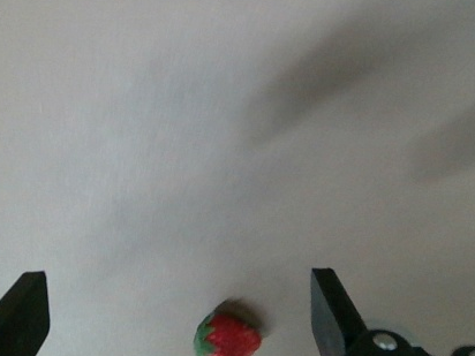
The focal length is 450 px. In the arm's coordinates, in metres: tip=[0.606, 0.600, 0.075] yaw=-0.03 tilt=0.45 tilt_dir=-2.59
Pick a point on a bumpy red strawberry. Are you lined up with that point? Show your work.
Bumpy red strawberry: pixel (225, 341)
Where the gripper would land: (240, 184)
Offset right in the picture ≈ -0.001 m
Offset up in the picture ≈ -0.090 m
Picture right, in the arm's axes = (cos(yaw), sin(yaw)) = (cos(-0.03), sin(-0.03)) = (1.000, -0.030)
Picture up, in the arm's axes = (-sin(yaw), cos(yaw)) = (0.030, 1.000)
Move = offset right × picture right + offset up × picture up = -0.001 × (1.000, -0.030) + (-0.090) × (0.030, 1.000) = (-0.004, -0.090) m
Goal = tip + move = (0.606, 0.600) + (-0.004, -0.090) = (0.602, 0.510) m
Distance to move = √((-0.004)² + (-0.090)²) = 0.090 m
Lined up (within 0.02 m)? 0.090 ≥ 0.02, so no
